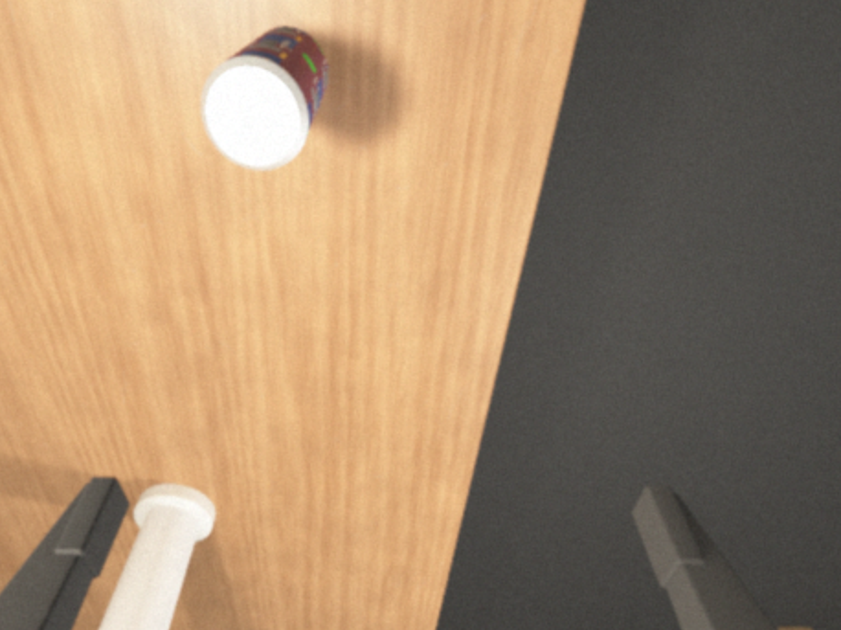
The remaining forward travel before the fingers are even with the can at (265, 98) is 213 millimetres.
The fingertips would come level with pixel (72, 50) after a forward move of 346 millimetres.
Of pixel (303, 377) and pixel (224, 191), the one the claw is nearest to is pixel (224, 191).
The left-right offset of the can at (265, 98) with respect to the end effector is 58 millimetres to the left.
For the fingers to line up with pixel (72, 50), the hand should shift 212 millimetres to the left.
